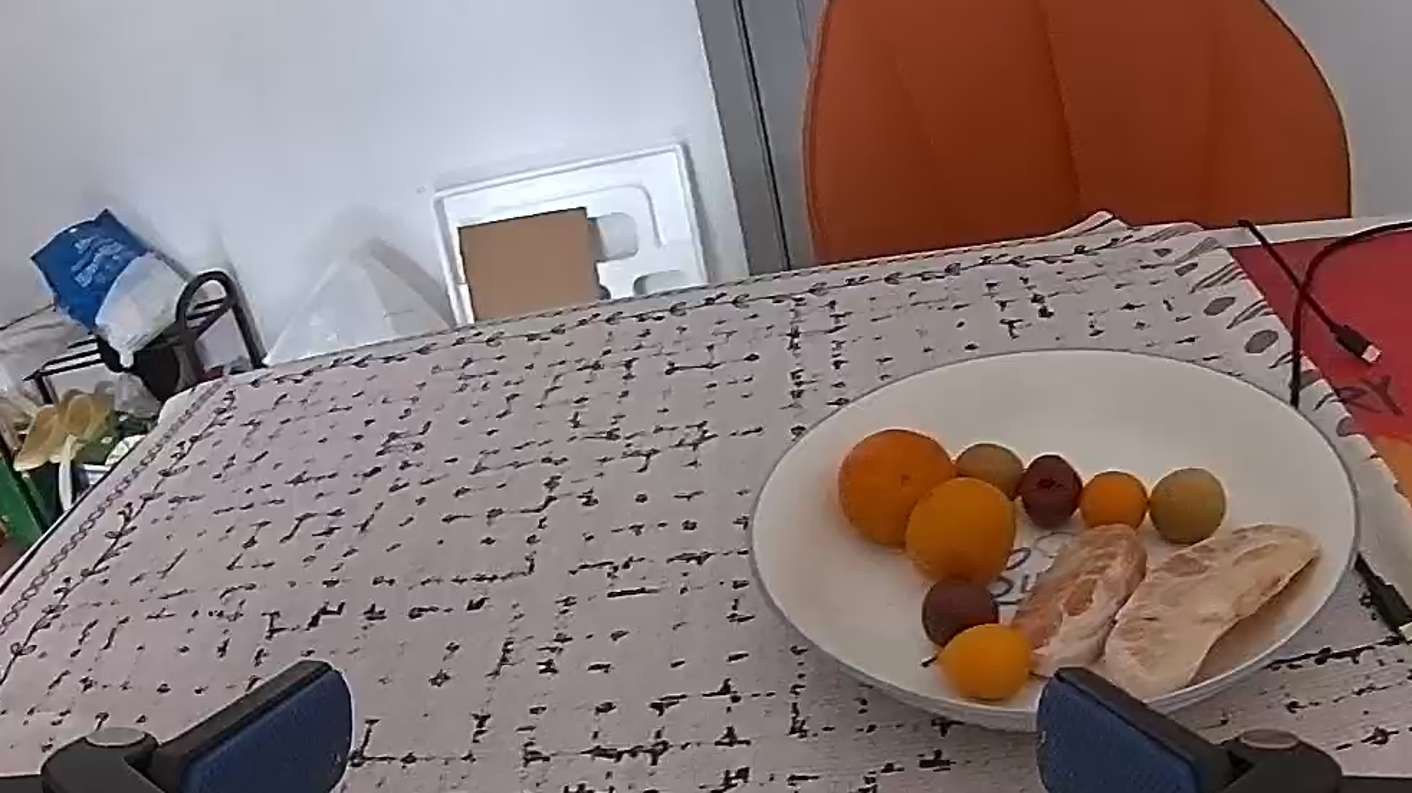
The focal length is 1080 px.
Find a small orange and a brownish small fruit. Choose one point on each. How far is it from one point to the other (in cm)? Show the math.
Small orange: at (892, 469), depth ≈ 37.4 cm
Brownish small fruit: at (1053, 487), depth ≈ 37.3 cm
Gap across the image ≈ 6.0 cm
Depth gap = 37.4 - 37.3 = 0.1 cm
Distance = √(gap across the image² + depth gap²) = √(6.0² + 0.1²) = 6.0 cm
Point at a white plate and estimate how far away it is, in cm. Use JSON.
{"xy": [1148, 417], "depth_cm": 39.4}
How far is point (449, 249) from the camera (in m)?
1.91
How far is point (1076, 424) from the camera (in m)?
0.41
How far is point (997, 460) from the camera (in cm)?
38.5
